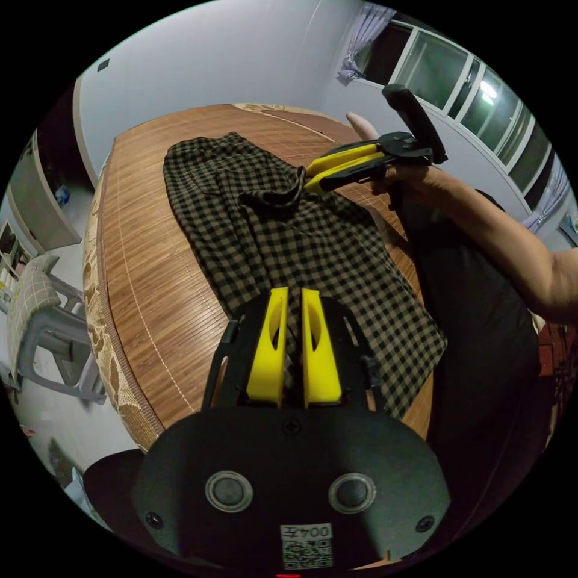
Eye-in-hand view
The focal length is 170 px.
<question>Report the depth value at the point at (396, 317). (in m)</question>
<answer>0.219 m</answer>
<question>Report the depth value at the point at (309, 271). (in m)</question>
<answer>0.216 m</answer>
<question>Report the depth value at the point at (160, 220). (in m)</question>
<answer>0.208 m</answer>
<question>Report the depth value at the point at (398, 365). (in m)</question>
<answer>0.188 m</answer>
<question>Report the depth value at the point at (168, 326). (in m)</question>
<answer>0.155 m</answer>
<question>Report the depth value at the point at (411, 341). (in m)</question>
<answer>0.209 m</answer>
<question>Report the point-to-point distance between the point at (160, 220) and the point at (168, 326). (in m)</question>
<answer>0.178 m</answer>
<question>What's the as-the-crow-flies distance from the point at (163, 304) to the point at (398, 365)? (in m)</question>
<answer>0.302 m</answer>
